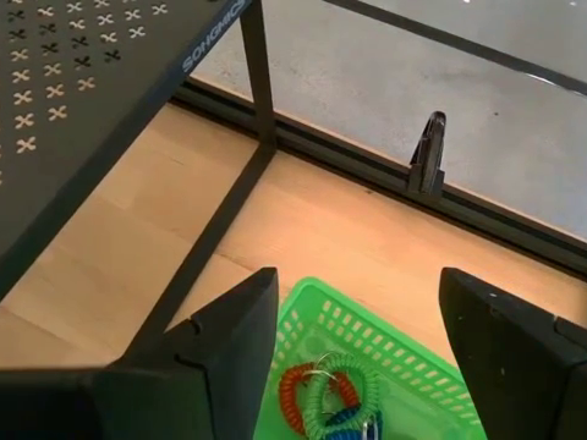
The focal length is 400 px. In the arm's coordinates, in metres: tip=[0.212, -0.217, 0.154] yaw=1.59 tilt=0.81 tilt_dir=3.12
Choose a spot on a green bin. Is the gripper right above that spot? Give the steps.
Green bin: pixel (358, 359)
Going straight down, the gripper lands at: (331, 356)
Gap right in the image ≈ 0.017 m
Gap up in the image ≈ -0.002 m
Image right, in the arm's axes = (cos(yaw), sin(yaw)) = (cos(1.59), sin(1.59)) = (-0.019, 1.000)
Image up, in the arm's axes = (-sin(yaw), cos(yaw)) = (-1.000, -0.019)
Move = gap right × image right + gap up × image up = 0.017 × (-0.019, 1.000) + (-0.002) × (-1.000, -0.019) = (0.002, 0.017) m
New position = tip + move = (0.212, -0.217) + (0.002, 0.017) = (0.214, -0.200) m
Length of the move = √(0.002² + 0.017²) = 0.017 m
Lined up (within 0.02 m)? 0.017 < 0.02, so yes
